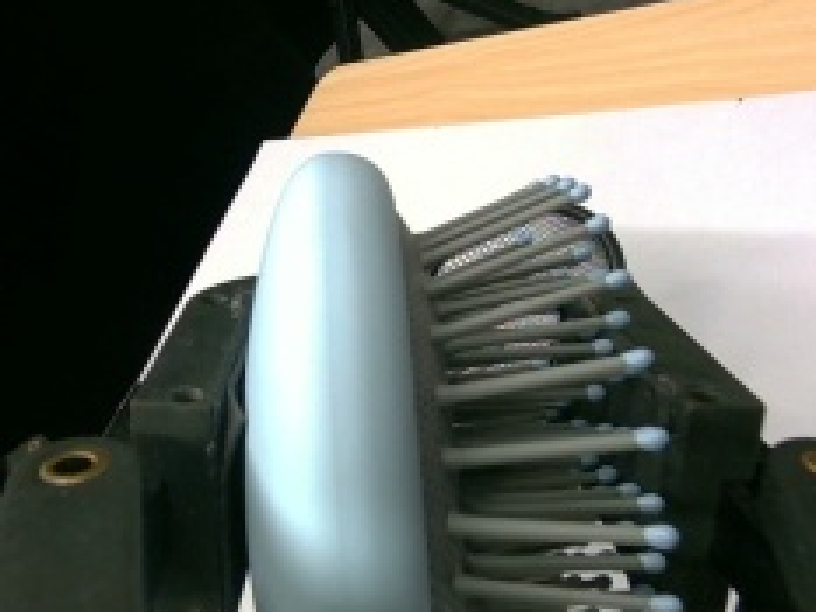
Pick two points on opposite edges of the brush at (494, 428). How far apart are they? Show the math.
True size ~ 4.3 cm
Endpoints: (245, 433), (665, 426)
Size in the image = sqrt((665 - 245)**2 + (433 - 426)**2) = 420 px
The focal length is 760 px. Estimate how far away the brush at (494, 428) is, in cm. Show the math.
Distance from the camera = focal length * true size / size in the image = 760 * 4.3 / 420 = 7.8 cm
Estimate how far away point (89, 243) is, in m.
1.290
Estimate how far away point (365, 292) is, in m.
0.081
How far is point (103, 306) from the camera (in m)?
1.320
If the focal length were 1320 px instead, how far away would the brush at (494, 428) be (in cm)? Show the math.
Distance from the camera = focal length * true size / size in the image = 1320 * 4.3 / 420 = 13.5 cm
